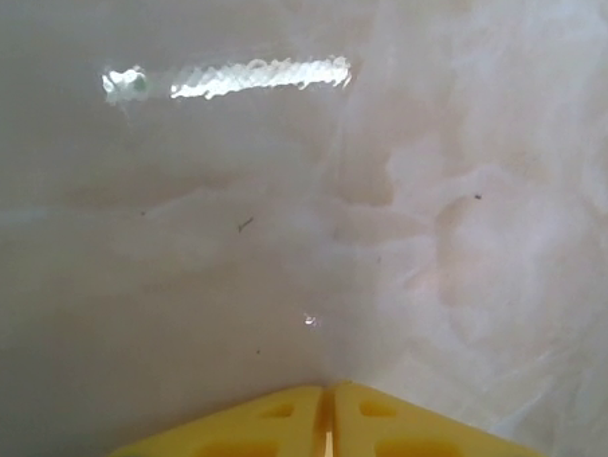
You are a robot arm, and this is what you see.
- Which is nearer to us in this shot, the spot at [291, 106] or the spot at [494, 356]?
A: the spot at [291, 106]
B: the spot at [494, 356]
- A: the spot at [291, 106]
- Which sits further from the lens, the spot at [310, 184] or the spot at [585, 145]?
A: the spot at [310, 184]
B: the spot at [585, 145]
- B: the spot at [585, 145]
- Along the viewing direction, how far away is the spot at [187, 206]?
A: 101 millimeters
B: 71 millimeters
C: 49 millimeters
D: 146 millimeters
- B: 71 millimeters
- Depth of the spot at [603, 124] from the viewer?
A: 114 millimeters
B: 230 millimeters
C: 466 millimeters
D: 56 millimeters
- A: 114 millimeters
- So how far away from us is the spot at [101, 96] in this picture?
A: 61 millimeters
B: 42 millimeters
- A: 61 millimeters
